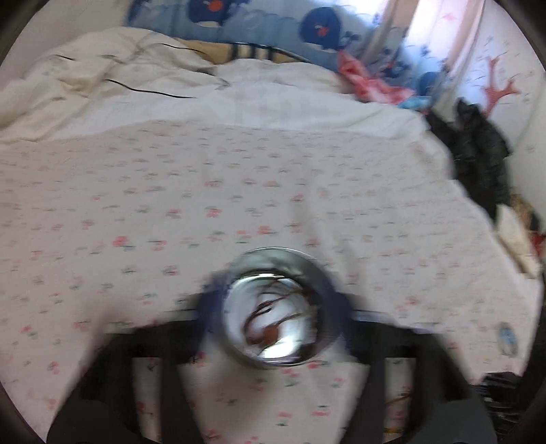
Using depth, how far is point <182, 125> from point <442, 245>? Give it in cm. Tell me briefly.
The straight-line distance between point <182, 125> and point <442, 245> is 52.5 centimetres.
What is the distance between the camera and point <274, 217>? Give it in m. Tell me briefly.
From where the picture was taken, point <274, 217> is about 0.255 metres away.
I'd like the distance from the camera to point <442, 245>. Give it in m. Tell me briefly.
From where the picture was taken, point <442, 245> is about 0.293 metres away.
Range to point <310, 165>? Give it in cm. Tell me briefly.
The estimated depth of point <310, 165> from the camera is 31.5 centimetres.
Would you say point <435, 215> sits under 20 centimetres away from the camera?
no
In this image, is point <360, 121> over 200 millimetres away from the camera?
yes
